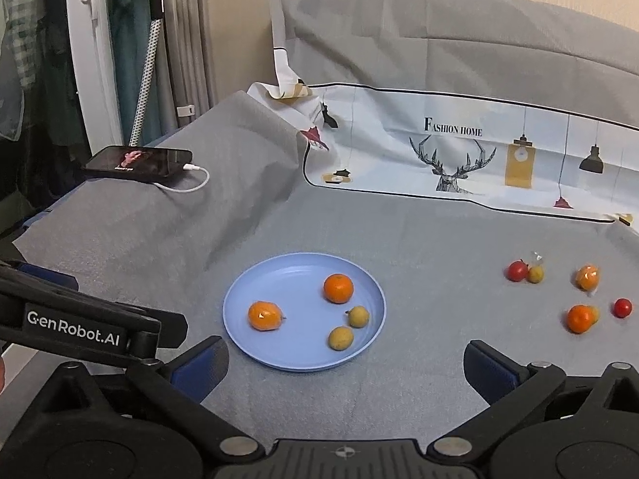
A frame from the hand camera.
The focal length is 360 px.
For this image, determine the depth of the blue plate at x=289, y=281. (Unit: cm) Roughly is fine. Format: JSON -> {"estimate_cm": 49}
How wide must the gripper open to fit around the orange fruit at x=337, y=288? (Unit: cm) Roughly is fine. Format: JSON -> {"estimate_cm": 4}
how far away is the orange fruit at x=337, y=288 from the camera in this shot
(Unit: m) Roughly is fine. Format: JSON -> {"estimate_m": 0.46}
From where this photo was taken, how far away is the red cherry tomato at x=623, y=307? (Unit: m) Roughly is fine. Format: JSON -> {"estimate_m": 0.43}
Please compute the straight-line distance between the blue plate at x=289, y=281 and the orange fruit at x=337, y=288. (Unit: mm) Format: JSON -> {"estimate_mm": 76}
